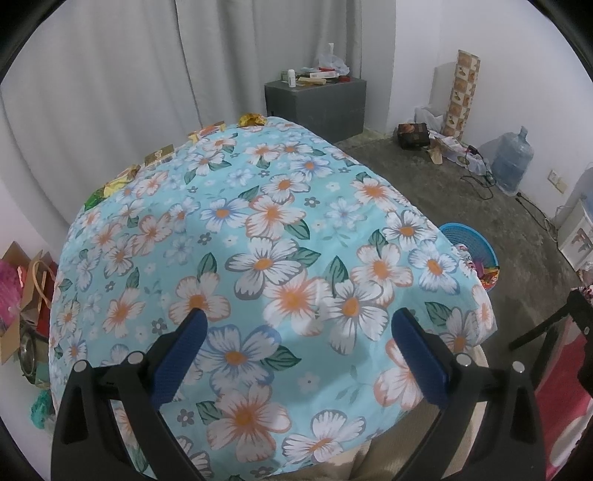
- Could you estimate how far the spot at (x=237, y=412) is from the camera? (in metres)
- 0.136m
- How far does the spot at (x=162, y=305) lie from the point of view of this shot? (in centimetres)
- 20.1cm
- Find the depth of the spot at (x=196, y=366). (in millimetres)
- 163mm
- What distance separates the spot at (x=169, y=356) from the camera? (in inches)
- 2.8in
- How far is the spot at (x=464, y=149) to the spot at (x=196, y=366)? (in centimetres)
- 169.6cm
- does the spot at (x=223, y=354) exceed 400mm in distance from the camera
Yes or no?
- no
